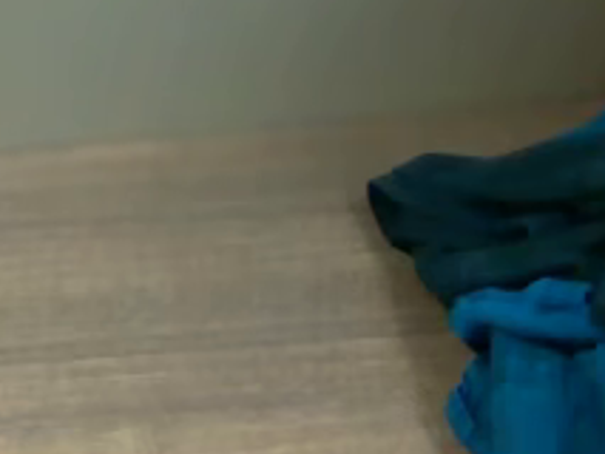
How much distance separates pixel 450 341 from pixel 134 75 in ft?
0.913

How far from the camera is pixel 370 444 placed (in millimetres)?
389

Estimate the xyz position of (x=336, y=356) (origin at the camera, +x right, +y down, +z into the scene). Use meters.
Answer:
(0.013, 0.058, 0.437)

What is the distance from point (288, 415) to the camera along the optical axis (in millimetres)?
397

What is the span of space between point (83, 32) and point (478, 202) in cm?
27.1

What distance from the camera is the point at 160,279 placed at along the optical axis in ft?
1.577

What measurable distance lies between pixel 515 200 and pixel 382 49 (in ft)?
0.782

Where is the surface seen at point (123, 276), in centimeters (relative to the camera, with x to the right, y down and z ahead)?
(-9.4, 2.6, 48.1)

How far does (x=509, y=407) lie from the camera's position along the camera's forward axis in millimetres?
367

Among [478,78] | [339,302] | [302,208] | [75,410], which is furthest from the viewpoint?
[478,78]

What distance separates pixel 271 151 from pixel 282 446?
0.916ft

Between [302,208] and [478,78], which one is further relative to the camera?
[478,78]

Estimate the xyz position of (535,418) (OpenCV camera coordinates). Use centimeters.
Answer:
(7.8, 6.7, 36.0)

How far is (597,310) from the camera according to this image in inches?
14.39

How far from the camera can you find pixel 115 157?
0.605 m

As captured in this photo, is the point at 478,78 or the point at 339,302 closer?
the point at 339,302

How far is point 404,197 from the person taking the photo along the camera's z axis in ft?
1.674

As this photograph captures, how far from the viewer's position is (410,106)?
0.693 m

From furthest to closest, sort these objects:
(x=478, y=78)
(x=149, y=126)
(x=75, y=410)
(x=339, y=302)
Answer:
(x=478, y=78)
(x=149, y=126)
(x=339, y=302)
(x=75, y=410)

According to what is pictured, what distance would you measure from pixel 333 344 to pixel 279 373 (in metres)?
0.034

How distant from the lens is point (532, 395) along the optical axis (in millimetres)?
367

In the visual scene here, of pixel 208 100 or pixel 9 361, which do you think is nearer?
pixel 9 361

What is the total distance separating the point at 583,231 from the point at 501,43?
30.3 centimetres
